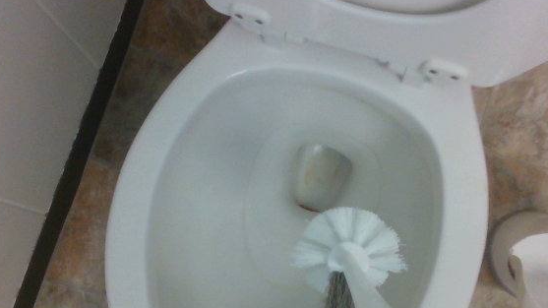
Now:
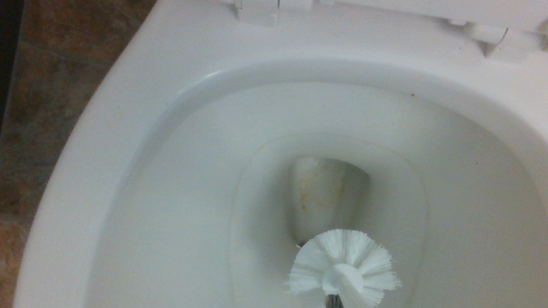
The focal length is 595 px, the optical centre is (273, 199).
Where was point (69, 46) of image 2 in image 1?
[163, 52]
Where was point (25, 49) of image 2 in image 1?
[133, 49]
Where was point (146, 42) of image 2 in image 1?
[212, 55]
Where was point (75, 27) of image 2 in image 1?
[170, 39]
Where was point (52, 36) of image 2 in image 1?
[153, 43]
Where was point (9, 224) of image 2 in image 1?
[102, 167]
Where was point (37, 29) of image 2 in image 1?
[144, 36]
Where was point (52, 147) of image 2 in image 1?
[140, 119]
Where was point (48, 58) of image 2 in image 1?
[148, 58]
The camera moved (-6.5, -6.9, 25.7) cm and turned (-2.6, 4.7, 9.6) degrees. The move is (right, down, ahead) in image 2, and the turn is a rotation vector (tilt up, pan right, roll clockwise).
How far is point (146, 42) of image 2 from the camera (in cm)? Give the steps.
In image 1: (212, 55)
Lens distortion: small
Corrected for the turn = (212, 55) rotated by (2.6, -4.7, -9.6) degrees = (135, 41)
Disparity in x = 135 - 146 = -11 px
Pixels from centre = 135 - 273 = -138 px
Depth = (focal length · move right - pixels from centre · move ahead) / disparity = (595 · (-6.5) - (-138) · 25.7) / (-11) = (-3867.5 - (-3546.6)) / (-11) = -320.9 / (-11) = 29.2 cm
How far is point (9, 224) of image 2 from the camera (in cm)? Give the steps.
In image 1: (102, 167)
Lens distortion: small
Corrected for the turn = (102, 167) rotated by (2.6, -4.7, -9.6) degrees = (42, 173)
Disparity in y = 173 - 224 = -51 px
Pixels from centre = 173 - 199 = -26 px
Depth = (focal length · move down - pixels from centre · move ahead) / disparity = (595 · (-6.9) - (-26) · 25.7) / (-51) = (-4105.5 - (-668.2)) / (-51) = -3437.3 / (-51) = 67.4 cm
